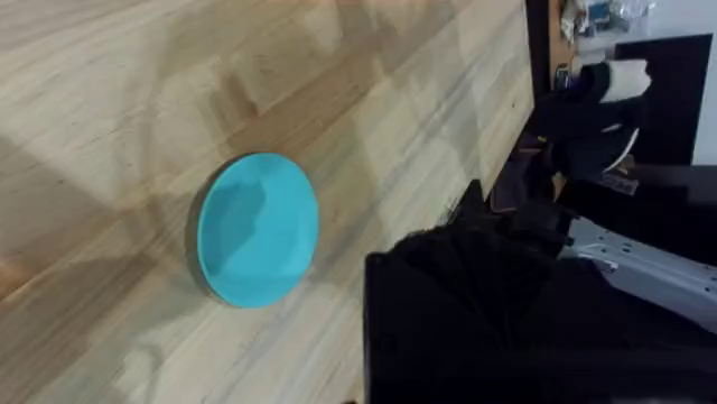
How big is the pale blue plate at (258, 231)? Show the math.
Actual size ≈ 11.3 cm
Edges: (258, 154), (258, 306)
Apparent size = 306 - 154 = 152 px
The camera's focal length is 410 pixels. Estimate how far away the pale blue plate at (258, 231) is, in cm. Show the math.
Depth = focal length × actual size / apparent size = 410 × 11.3 / 152 = 30.5 cm
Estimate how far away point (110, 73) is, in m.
0.221
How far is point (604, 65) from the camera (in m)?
1.329
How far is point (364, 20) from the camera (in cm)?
39.9
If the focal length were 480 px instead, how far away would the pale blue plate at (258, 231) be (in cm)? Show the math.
Depth = focal length × actual size / apparent size = 480 × 11.3 / 152 = 35.7 cm
